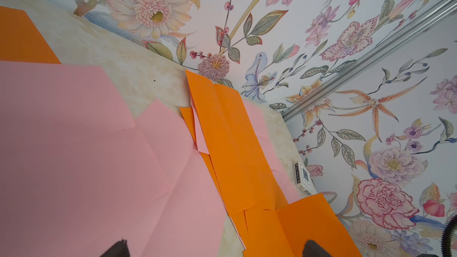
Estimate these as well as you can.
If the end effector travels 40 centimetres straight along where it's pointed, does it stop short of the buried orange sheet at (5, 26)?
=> no
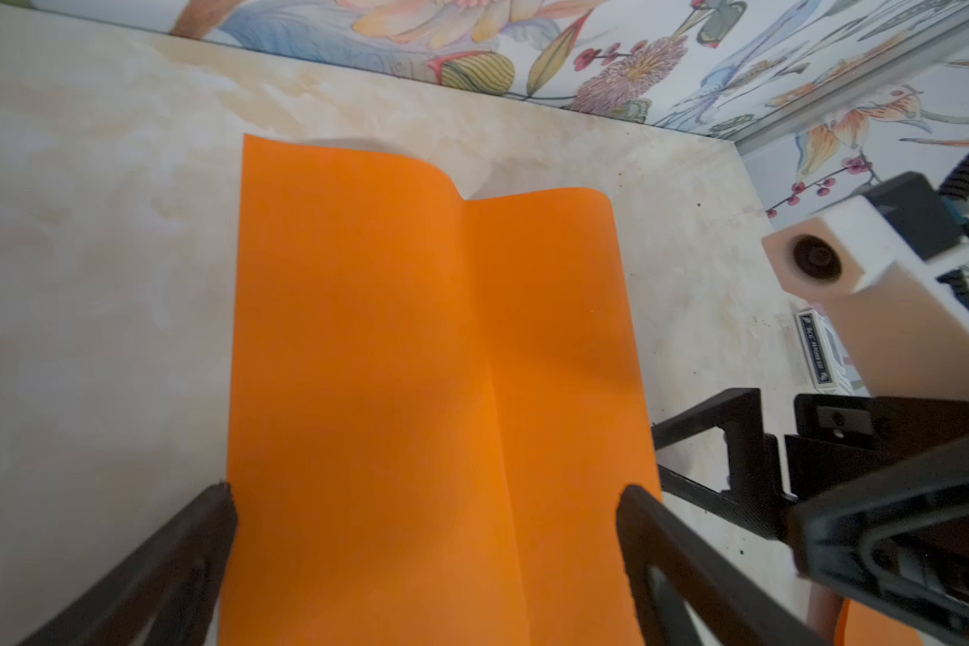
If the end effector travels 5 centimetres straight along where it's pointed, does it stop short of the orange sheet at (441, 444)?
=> no
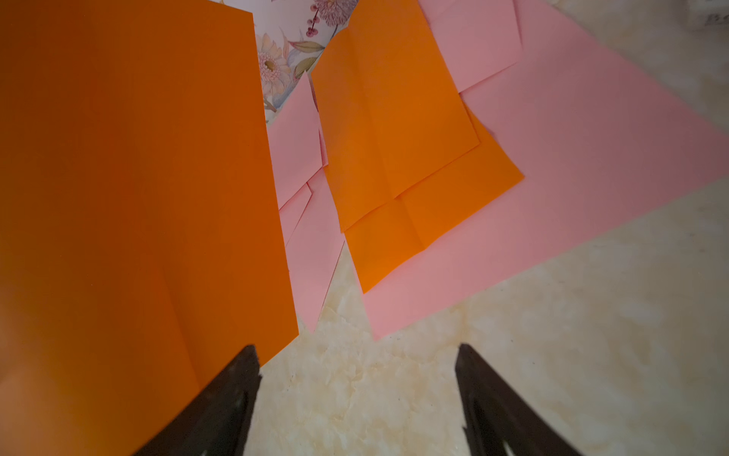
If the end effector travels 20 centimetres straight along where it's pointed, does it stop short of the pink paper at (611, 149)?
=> no
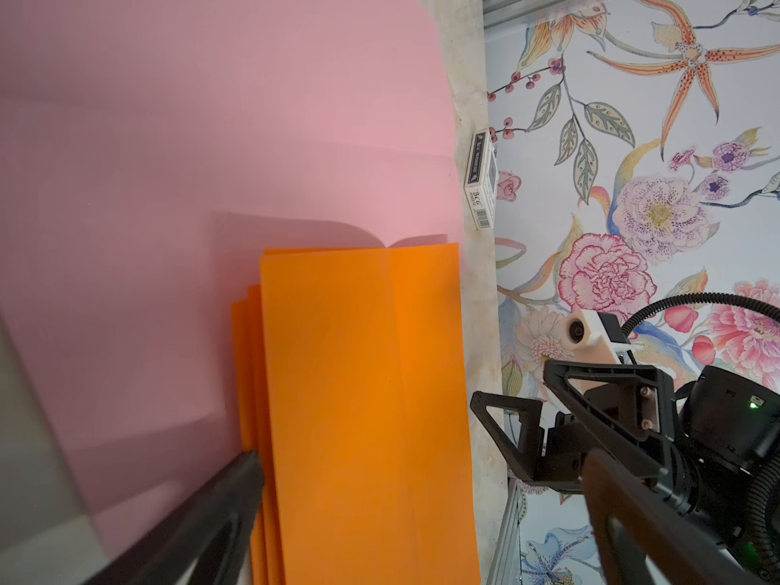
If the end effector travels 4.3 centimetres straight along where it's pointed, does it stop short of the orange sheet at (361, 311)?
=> yes
